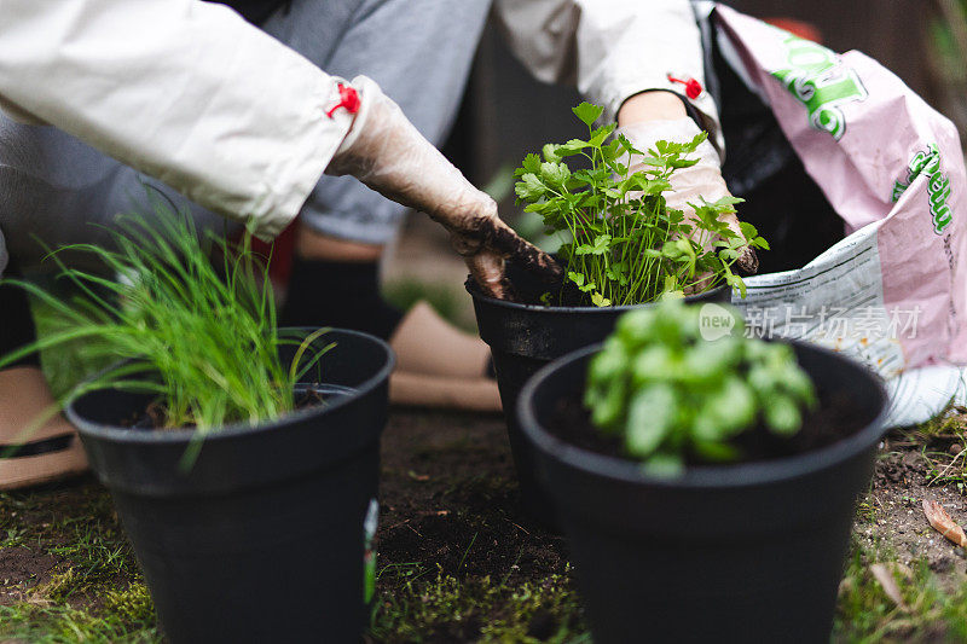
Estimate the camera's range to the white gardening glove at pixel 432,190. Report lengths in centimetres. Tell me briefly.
About 82.0 cm.

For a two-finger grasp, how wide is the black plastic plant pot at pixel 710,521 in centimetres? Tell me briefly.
Something like 17.3 cm.

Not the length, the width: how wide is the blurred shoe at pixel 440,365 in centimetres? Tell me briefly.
9.0 cm, roughly.

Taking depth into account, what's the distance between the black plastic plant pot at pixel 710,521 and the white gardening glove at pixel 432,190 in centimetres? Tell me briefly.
Best guess: 32.1 cm.

